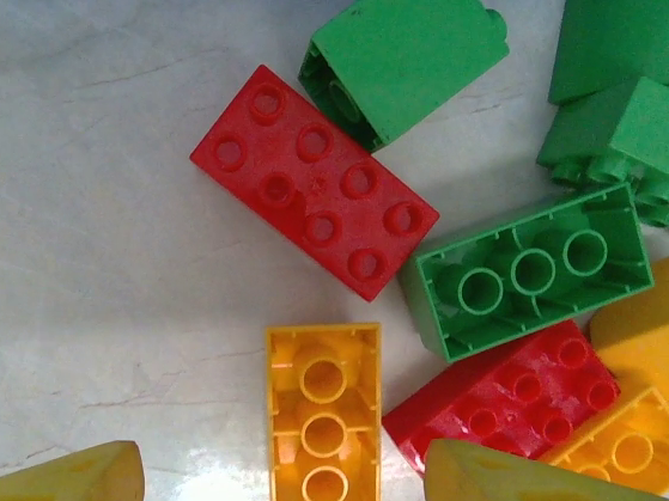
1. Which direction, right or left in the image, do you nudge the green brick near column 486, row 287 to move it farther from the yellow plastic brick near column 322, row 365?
right
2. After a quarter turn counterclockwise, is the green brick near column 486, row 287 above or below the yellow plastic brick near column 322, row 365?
above
